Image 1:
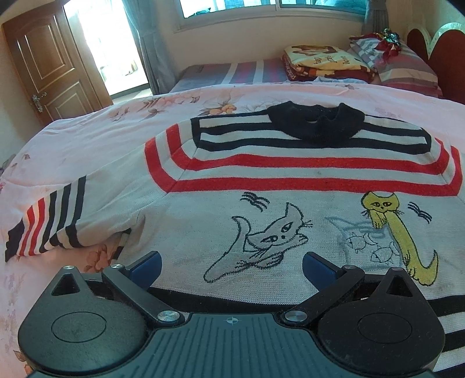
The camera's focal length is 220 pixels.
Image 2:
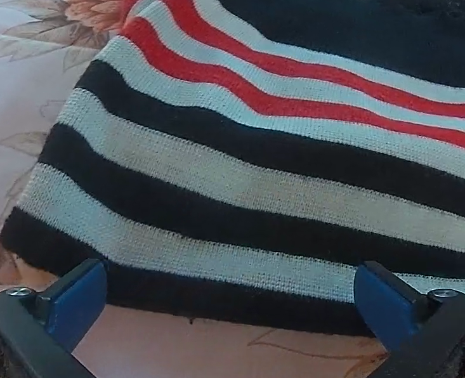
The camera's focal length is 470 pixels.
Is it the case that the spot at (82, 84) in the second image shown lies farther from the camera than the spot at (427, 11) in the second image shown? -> no
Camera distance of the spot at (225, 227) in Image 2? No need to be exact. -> Looks like 7 in.
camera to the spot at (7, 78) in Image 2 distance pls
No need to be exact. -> 9 in.
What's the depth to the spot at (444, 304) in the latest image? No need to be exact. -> Depth: 4 in.
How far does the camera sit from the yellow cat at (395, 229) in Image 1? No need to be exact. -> Depth: 7 in.
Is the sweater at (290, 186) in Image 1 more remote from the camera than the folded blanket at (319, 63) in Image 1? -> no
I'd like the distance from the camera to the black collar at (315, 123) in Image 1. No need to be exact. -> The black collar at (315, 123) in Image 1 sits about 11 in away.
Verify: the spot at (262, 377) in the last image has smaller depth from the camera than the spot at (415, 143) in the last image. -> yes
